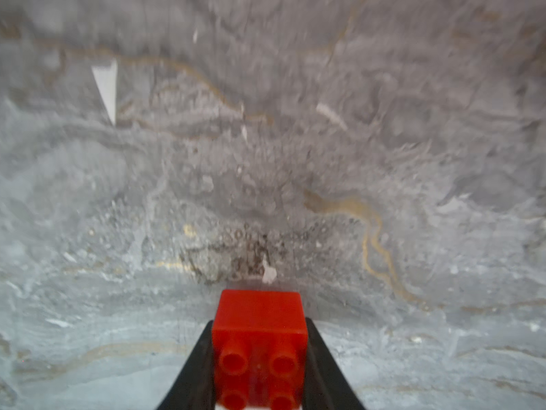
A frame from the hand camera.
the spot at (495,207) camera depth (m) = 0.096
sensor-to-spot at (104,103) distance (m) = 0.083
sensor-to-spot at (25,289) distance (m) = 0.105
